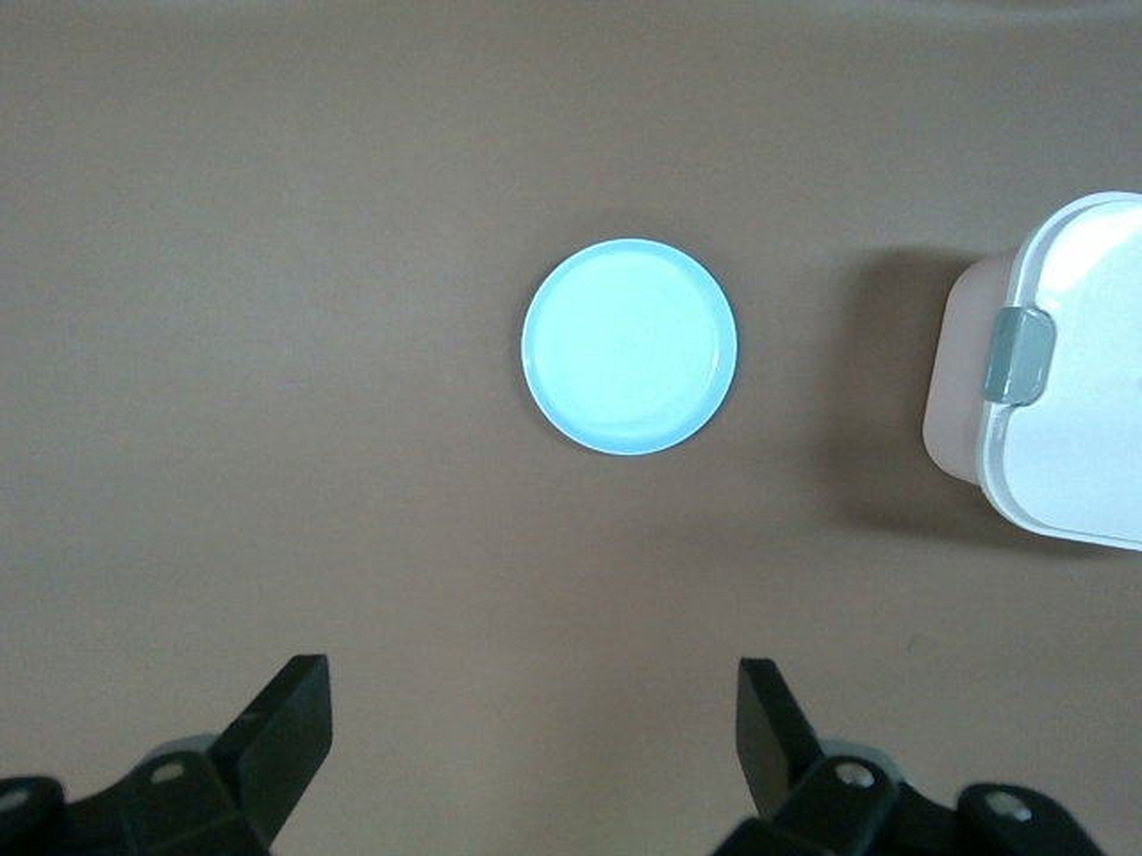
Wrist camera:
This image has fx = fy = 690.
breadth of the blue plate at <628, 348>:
18.8 cm
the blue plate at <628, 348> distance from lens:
61.3 cm
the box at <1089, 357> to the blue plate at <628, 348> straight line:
33.7 cm
